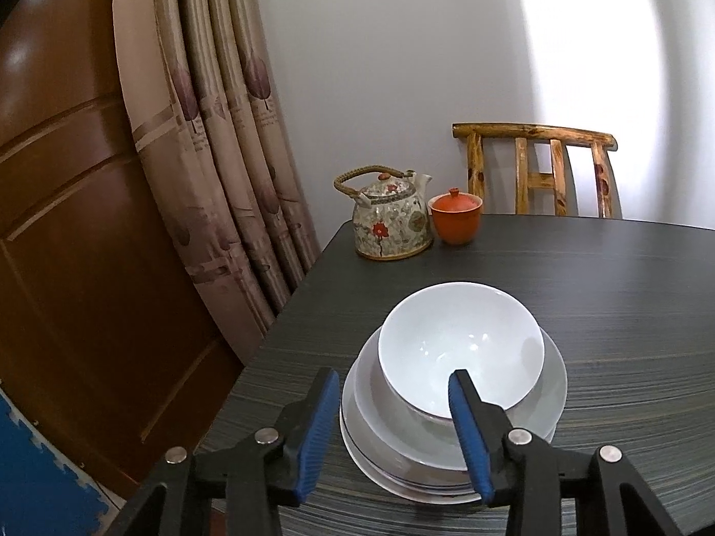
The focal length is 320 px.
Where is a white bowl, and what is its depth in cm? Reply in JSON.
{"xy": [450, 327], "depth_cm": 22.2}
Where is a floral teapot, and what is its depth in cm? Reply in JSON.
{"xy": [390, 215], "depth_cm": 46.9}
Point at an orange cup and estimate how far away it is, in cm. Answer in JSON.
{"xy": [455, 213], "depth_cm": 46.6}
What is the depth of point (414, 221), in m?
0.480
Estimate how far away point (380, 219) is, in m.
0.472
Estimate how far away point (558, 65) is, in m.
0.518
